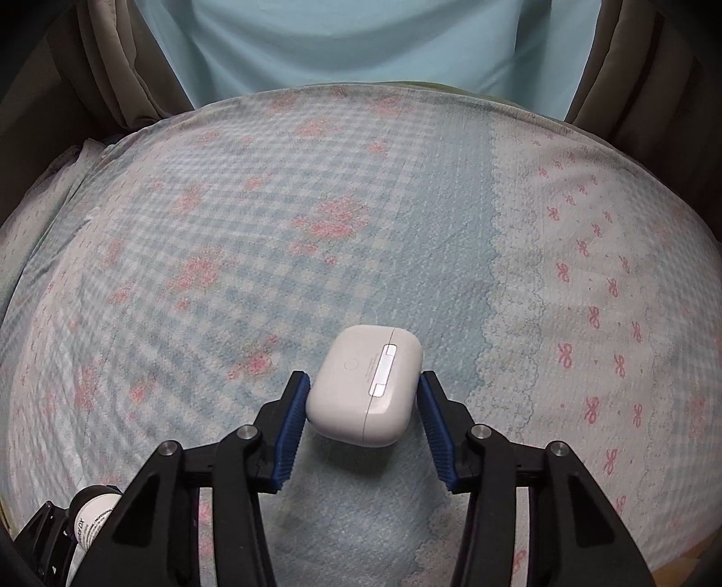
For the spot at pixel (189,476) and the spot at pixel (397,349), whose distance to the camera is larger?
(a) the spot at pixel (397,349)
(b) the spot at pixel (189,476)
(a)
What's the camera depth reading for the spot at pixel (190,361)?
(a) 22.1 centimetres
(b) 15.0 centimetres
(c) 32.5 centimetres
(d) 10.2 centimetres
(b)
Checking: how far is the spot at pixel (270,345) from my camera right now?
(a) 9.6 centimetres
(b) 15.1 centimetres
(b)
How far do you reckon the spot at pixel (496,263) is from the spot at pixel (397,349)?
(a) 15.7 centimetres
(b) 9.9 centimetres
(b)
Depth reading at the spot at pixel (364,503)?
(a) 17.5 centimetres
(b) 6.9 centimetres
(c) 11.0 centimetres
(c)
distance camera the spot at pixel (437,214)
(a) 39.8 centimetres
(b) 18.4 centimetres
(b)
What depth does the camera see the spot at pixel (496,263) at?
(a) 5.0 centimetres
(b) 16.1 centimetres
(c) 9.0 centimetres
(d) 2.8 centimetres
(b)
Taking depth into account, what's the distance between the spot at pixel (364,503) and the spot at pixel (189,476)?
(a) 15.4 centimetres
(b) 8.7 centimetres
(b)
